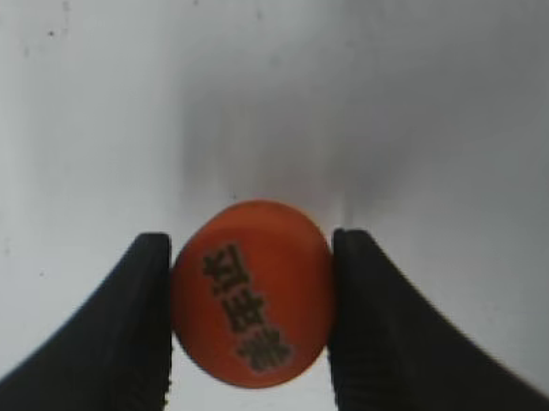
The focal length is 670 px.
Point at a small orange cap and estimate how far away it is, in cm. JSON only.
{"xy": [251, 310], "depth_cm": 10.6}
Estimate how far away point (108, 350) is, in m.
0.081
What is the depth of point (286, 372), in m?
0.107
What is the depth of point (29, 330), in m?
0.151
